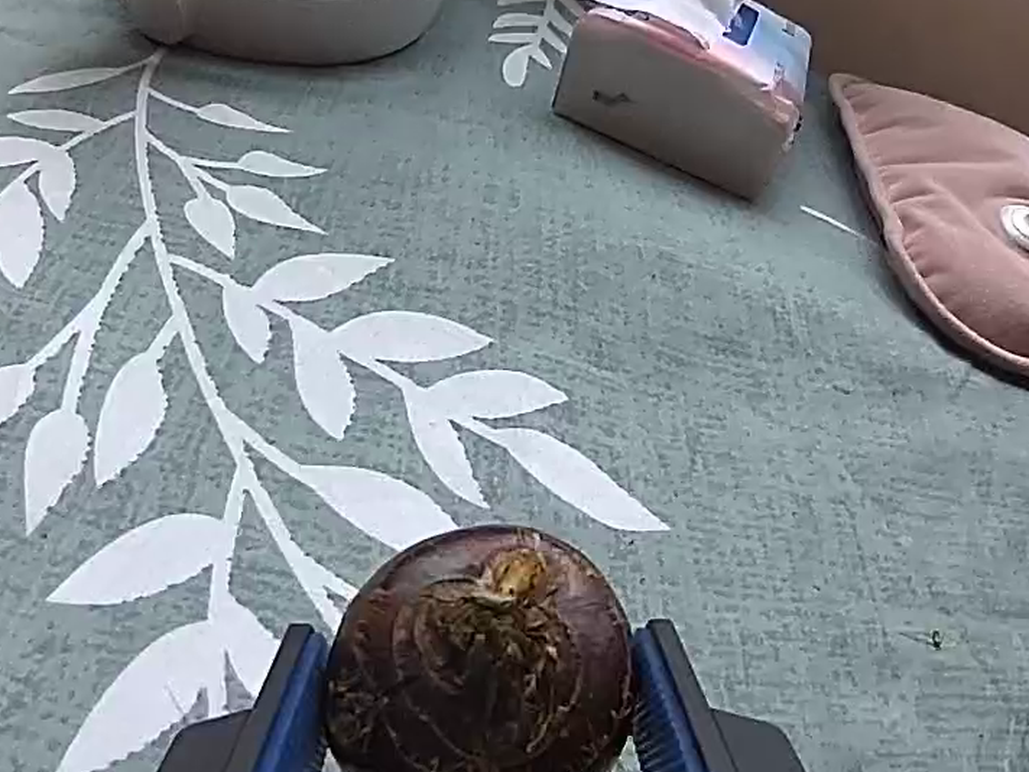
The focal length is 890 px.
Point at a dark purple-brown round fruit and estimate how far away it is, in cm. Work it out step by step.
Location: (484, 654)
Opposite edges: (328, 683), (630, 683)
Span in pixels = 630 - 328 = 302 px
Physical span ~ 3.9 cm
Distance = focal length * physical span / span in pixels = 890 * 3.9 / 302 = 11.5 cm
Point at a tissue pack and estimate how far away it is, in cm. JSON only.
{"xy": [677, 67], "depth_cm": 31.3}
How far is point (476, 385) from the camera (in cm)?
21.3
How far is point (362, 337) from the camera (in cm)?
21.4
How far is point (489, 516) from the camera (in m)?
0.186
